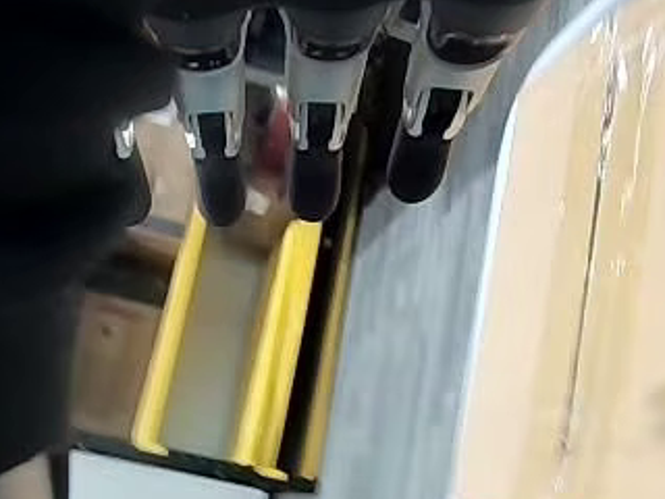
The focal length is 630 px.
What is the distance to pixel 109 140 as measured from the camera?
0.063 meters

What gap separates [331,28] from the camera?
108 mm

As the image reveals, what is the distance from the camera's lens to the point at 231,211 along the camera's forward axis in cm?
17.2

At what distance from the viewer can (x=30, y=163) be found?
5.5 cm

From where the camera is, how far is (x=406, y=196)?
174 mm

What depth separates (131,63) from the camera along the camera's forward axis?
61mm

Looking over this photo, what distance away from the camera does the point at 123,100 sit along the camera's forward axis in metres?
0.062
